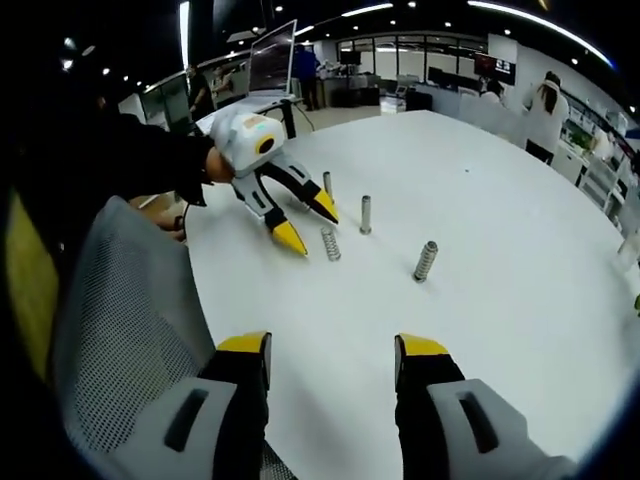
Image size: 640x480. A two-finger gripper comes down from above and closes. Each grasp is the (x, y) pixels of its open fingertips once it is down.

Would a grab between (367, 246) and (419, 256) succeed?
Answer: No

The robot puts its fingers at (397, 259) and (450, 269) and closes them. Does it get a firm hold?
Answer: Yes

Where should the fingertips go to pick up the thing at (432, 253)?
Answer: [[398, 267], [448, 260]]

